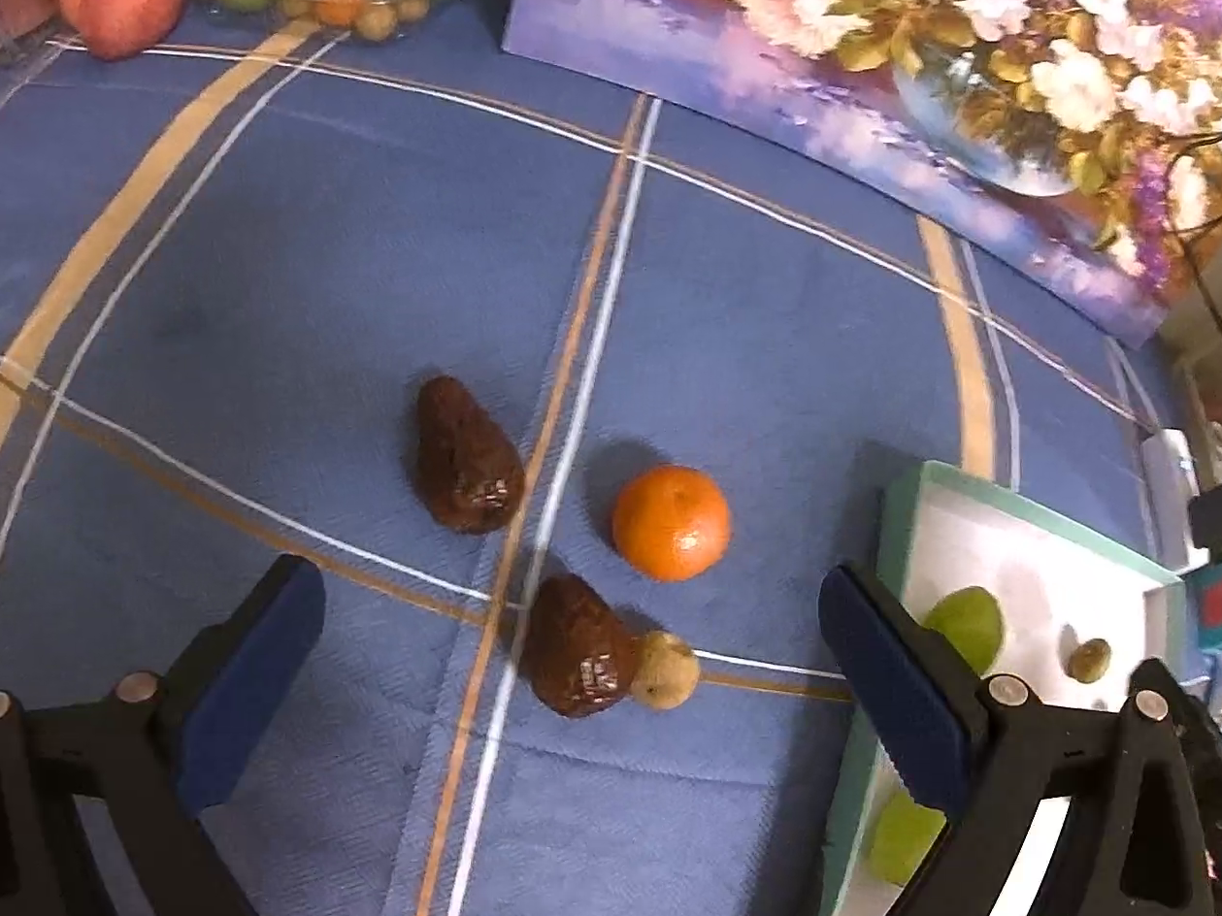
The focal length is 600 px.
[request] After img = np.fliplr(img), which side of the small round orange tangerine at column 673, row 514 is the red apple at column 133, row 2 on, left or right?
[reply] right
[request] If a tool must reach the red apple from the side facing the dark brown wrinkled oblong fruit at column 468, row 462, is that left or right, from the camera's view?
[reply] right
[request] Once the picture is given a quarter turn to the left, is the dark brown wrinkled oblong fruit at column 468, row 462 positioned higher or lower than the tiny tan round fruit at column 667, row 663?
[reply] lower
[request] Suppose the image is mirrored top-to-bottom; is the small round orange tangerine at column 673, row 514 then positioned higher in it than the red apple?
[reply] yes
